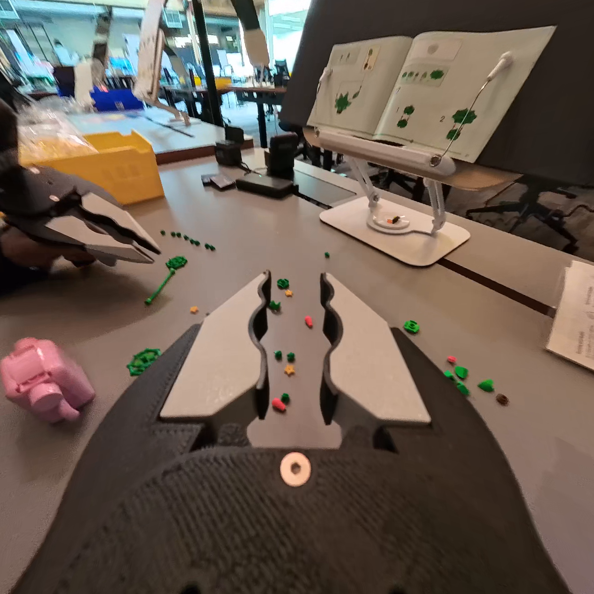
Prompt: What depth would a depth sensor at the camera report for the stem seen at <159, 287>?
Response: 32.4 centimetres.

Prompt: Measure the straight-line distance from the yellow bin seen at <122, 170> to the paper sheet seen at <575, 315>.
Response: 74.3 centimetres.

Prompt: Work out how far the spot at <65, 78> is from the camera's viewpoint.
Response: 187.0 centimetres.

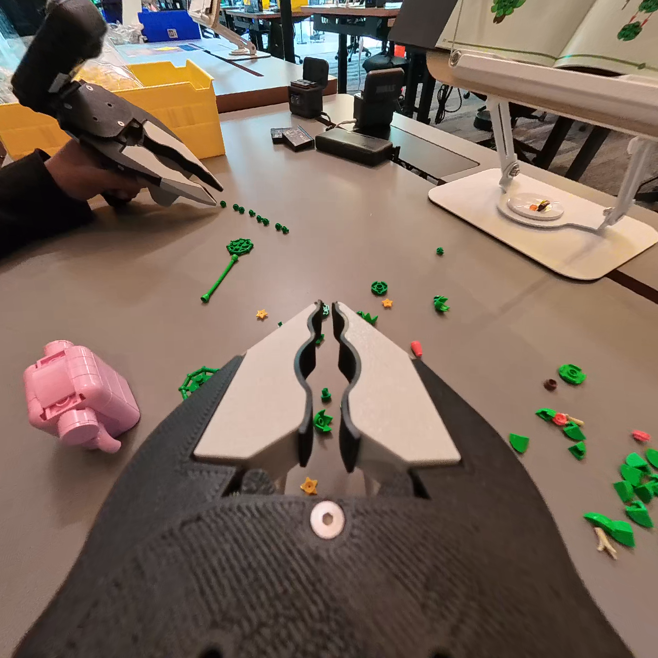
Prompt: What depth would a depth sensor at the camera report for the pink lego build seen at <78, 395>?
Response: 15.4 centimetres.

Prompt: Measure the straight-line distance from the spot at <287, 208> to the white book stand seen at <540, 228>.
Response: 31.3 centimetres.

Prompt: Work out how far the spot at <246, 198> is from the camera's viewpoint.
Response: 39.1 centimetres.

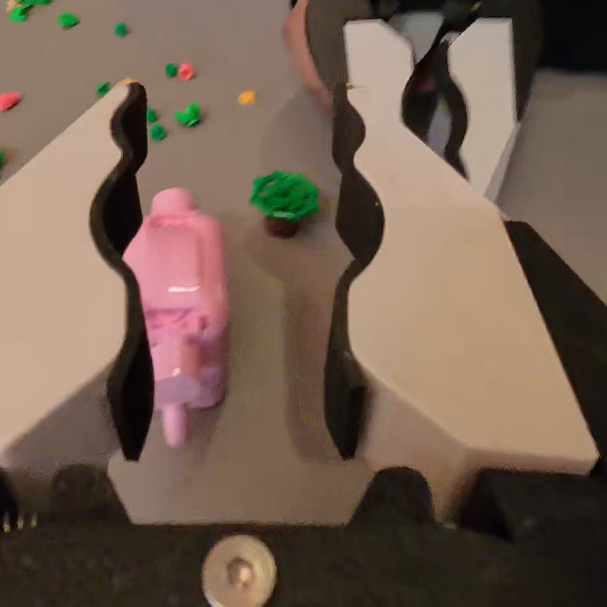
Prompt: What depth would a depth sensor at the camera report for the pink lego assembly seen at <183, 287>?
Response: 18.6 centimetres.

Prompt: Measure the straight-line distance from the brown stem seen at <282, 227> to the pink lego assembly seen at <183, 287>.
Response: 8.5 centimetres.

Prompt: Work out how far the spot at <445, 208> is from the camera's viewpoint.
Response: 9.8 centimetres.

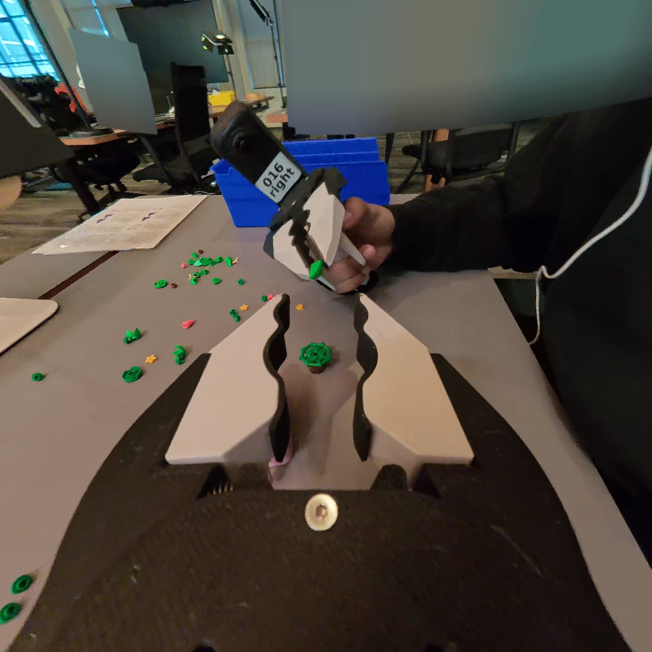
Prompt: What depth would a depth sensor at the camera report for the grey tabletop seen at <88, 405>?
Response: 23.9 centimetres.

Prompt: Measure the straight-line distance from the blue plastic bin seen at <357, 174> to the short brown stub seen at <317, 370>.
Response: 33.8 centimetres.

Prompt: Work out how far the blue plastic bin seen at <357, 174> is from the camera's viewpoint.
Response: 43.0 centimetres.

